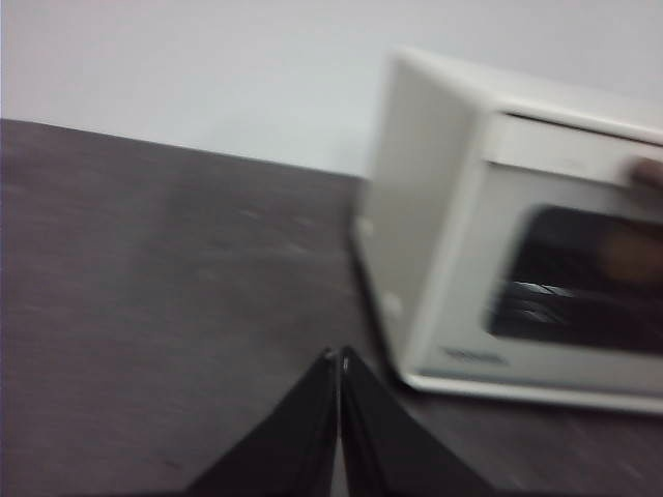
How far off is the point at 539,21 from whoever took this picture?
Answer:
62.8 centimeters
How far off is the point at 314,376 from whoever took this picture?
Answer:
10.2 centimeters
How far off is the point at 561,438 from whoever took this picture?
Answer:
32.6 centimeters
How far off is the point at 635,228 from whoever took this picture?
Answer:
25.9 centimeters
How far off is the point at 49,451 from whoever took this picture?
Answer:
23.9 centimeters
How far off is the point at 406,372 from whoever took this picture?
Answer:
29.6 centimeters
